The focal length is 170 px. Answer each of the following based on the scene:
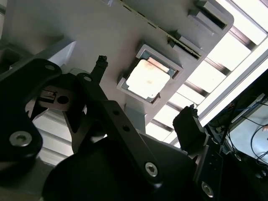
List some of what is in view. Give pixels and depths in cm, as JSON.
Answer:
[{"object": "cpu", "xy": [147, 79], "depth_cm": 20.0}]

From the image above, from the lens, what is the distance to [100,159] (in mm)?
66

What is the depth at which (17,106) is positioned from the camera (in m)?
0.066

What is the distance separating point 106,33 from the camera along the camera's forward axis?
0.613 feet

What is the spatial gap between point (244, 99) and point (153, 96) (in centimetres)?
123.3

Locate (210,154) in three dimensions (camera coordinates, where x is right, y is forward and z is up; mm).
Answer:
(43, 92, -30)

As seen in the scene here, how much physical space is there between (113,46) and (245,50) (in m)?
0.160

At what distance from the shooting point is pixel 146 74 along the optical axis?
7.76 inches

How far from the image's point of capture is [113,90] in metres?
0.225

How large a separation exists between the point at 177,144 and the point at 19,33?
0.911 feet

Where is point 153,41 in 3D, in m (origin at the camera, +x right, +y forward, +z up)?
(0.024, 0.190, 0.067)

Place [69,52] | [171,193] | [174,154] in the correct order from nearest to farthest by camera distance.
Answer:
1. [171,193]
2. [174,154]
3. [69,52]

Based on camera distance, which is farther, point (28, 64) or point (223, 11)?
point (223, 11)

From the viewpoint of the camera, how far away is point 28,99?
73 millimetres

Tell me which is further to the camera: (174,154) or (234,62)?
(234,62)

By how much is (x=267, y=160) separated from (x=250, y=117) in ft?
1.896

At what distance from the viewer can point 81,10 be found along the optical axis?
0.575ft

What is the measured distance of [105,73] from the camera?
213 millimetres
